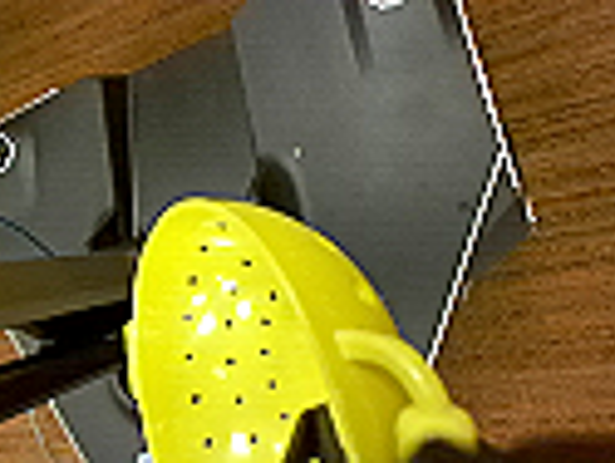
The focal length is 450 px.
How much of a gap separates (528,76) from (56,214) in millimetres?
638

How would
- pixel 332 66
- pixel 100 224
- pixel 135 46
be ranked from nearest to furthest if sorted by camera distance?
pixel 332 66 → pixel 100 224 → pixel 135 46

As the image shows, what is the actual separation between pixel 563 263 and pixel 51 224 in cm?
68.4

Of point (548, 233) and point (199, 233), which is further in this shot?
point (548, 233)

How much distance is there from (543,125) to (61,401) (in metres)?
0.719

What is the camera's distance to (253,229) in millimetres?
137

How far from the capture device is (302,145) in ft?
1.475

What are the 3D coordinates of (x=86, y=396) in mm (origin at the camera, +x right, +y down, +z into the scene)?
(-266, 199, 535)

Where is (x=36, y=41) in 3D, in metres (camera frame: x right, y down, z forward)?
(-0.558, -0.392, 0.918)

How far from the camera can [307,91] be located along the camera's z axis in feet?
1.488

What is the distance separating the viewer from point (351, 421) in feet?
0.329

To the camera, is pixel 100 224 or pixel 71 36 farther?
pixel 71 36

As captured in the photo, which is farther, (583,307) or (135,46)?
(135,46)

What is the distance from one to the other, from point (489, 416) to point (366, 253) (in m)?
0.467

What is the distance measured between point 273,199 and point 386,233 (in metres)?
0.121

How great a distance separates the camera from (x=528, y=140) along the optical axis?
0.600 meters

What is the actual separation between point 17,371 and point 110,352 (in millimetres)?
55

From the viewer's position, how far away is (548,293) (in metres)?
0.618

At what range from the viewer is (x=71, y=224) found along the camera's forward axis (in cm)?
55.8

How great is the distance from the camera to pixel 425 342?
0.382 metres

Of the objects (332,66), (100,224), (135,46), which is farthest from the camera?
(135,46)

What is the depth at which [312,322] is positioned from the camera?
11.6 cm

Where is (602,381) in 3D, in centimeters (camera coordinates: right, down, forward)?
(40.7, 20.8, 61.1)
